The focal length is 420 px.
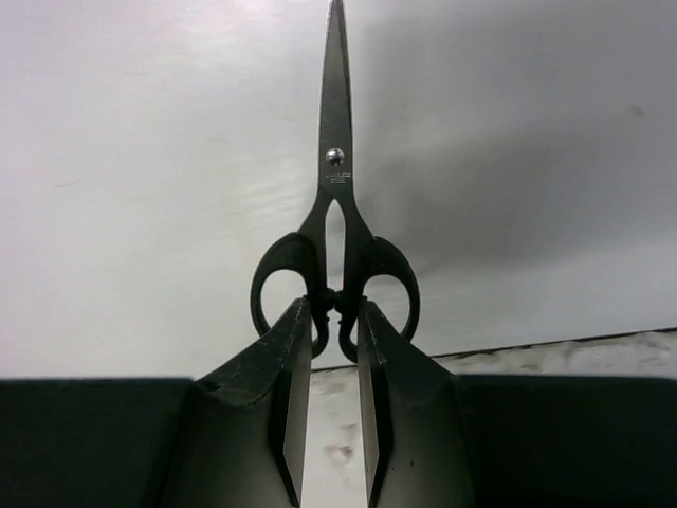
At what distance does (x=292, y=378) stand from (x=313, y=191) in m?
0.099

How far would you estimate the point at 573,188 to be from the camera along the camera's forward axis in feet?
0.492

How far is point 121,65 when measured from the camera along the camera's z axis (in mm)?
156

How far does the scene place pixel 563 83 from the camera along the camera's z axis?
13.5 cm

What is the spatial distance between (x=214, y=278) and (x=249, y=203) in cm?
4.5

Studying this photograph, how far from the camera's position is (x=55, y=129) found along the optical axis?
173mm

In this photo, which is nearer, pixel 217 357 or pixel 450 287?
pixel 450 287

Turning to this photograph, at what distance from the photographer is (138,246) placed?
0.194 m

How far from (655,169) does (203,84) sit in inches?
6.44

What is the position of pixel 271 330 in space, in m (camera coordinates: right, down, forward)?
(-0.017, 0.021, 0.111)

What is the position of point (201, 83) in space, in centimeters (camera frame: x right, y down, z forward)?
(-5.0, -6.3, 15.4)

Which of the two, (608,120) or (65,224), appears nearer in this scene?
(608,120)

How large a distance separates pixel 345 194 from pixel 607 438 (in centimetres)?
11.1

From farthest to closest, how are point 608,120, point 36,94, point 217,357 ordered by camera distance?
point 217,357 > point 36,94 > point 608,120

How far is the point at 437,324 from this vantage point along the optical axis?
7.39 inches

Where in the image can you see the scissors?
(336, 212)

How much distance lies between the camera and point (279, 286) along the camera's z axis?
0.192 m

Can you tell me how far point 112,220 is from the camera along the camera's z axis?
0.624ft
